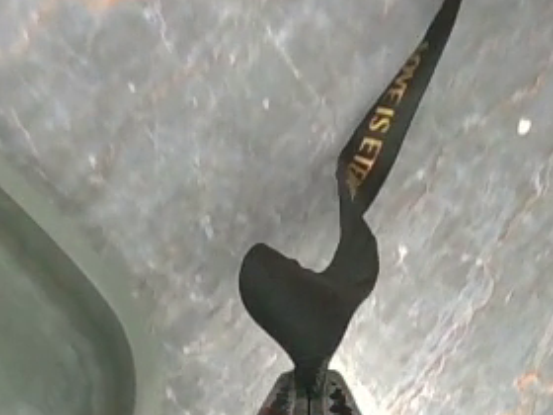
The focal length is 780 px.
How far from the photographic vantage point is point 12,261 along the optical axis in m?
0.330

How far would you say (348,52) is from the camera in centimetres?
39.8

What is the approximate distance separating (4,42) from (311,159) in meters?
0.149

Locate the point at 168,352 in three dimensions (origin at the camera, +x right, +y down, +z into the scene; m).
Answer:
(-0.048, 0.065, 0.342)

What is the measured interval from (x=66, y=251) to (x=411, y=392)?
0.173m

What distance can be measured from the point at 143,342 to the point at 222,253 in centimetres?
8.6

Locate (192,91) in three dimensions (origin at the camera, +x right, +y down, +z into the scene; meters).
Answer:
(-0.039, -0.054, 0.377)

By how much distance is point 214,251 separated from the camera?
14.08 inches

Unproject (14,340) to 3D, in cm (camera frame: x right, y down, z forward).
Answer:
(-11.0, 5.6, 32.6)

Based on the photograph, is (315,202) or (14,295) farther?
(315,202)

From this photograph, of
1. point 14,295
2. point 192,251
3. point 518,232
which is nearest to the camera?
point 14,295

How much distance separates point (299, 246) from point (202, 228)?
4.6 cm

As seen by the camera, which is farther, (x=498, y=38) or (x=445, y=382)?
(x=498, y=38)

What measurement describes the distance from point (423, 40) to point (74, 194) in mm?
190

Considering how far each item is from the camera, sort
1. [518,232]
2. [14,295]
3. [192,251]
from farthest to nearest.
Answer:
1. [518,232]
2. [192,251]
3. [14,295]

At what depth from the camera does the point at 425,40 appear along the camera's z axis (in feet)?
1.317

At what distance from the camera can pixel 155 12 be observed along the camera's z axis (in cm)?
38.4

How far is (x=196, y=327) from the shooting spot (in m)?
0.347

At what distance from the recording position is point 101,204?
1.162 ft

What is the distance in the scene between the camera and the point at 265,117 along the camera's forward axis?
38.0 cm

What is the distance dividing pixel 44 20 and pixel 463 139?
209 mm

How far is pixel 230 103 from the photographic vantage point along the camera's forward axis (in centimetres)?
37.9

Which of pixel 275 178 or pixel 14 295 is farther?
pixel 275 178
